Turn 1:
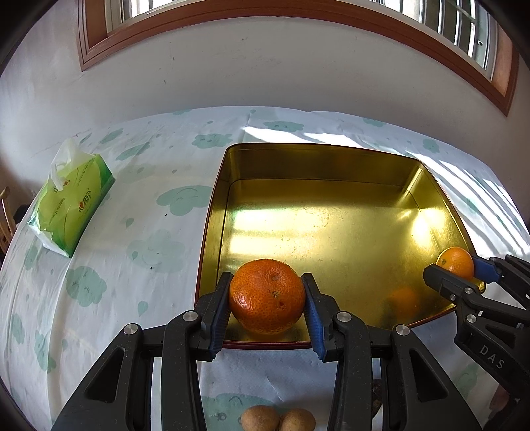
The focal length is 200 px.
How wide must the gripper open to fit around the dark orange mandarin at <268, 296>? 3.8 cm
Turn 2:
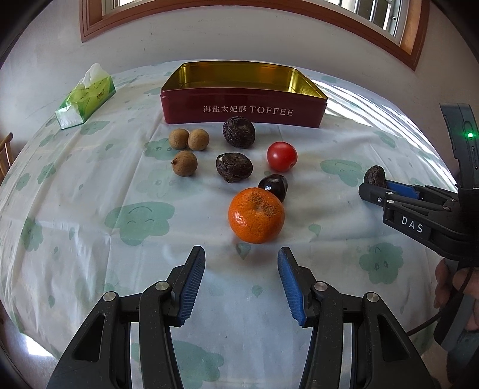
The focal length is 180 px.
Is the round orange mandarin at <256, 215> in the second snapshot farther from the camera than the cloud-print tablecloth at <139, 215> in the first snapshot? no
